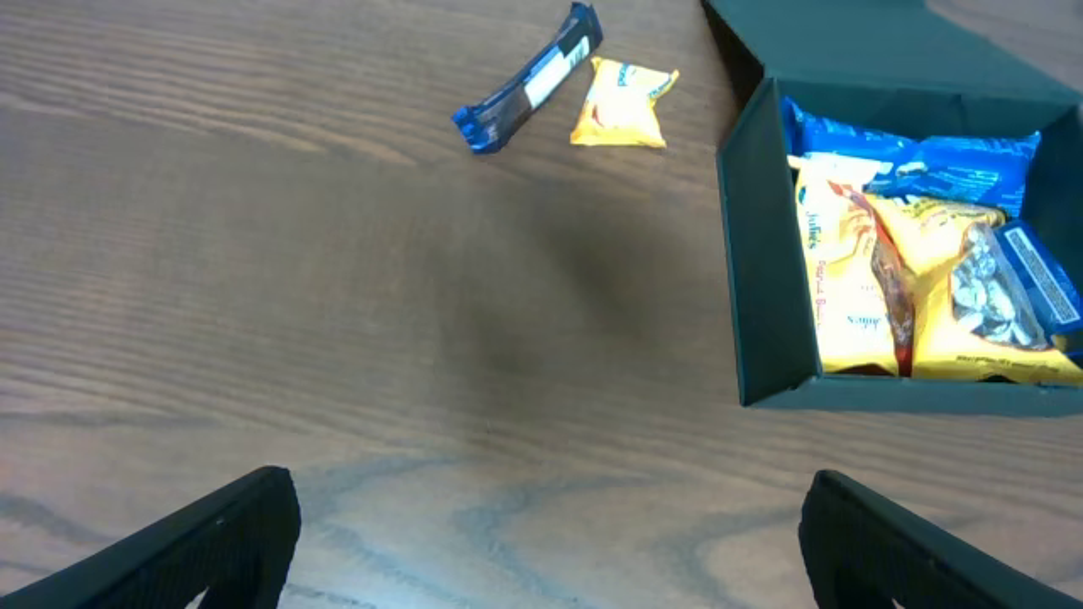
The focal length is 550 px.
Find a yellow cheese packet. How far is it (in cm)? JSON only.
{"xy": [618, 120], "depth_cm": 36.4}
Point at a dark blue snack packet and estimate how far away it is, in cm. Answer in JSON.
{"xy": [486, 120], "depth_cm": 35.4}
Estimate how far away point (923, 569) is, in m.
0.066
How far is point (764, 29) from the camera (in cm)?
36.4
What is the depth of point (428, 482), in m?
0.300
